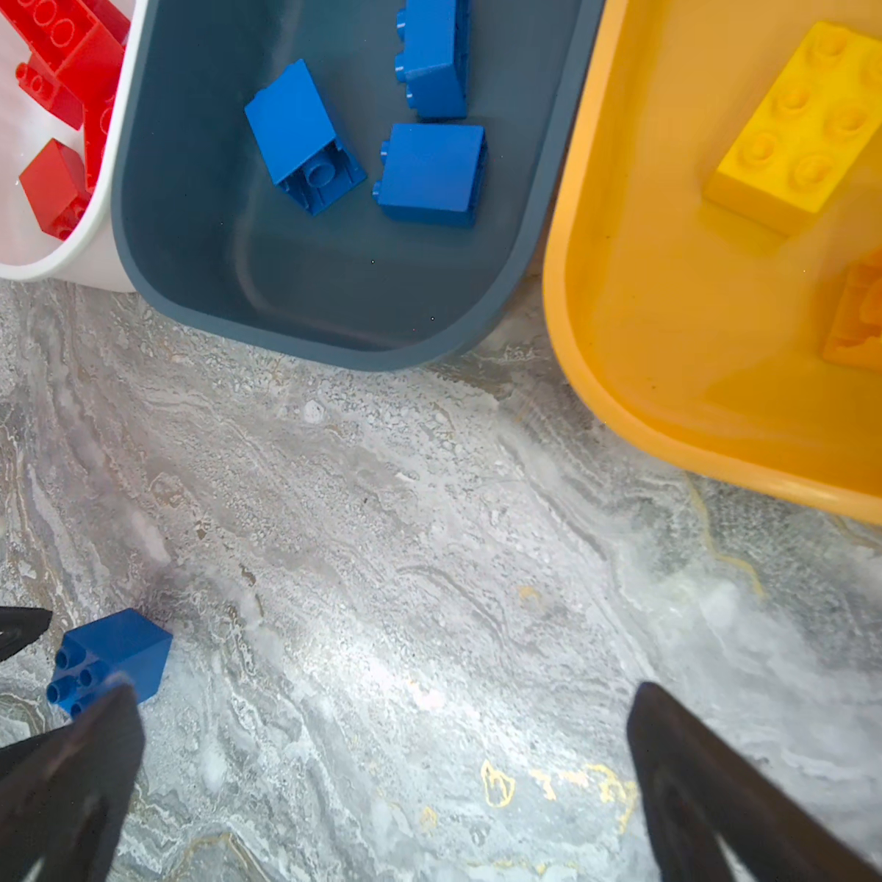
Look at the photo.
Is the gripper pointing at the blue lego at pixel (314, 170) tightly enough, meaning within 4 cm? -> no
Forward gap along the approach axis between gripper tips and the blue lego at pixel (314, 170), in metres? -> Approx. 0.179 m.
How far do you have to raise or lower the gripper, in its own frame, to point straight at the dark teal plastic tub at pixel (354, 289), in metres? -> The TCP, moving up or down in the tool frame to center on the dark teal plastic tub at pixel (354, 289), needs to go 0.040 m up.
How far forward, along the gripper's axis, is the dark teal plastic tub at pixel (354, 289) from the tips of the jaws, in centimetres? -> 16.6 cm ahead.
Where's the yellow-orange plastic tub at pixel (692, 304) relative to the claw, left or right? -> Right.
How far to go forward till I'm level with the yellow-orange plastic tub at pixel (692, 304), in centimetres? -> The yellow-orange plastic tub at pixel (692, 304): 11.7 cm.
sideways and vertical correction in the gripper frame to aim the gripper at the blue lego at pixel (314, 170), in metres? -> Aligning the claw with the blue lego at pixel (314, 170) in gripper coordinates takes 0.026 m to the left and 0.085 m up.
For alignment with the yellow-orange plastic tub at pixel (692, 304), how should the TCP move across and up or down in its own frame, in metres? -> Go 0.115 m to the right and 0.045 m up.
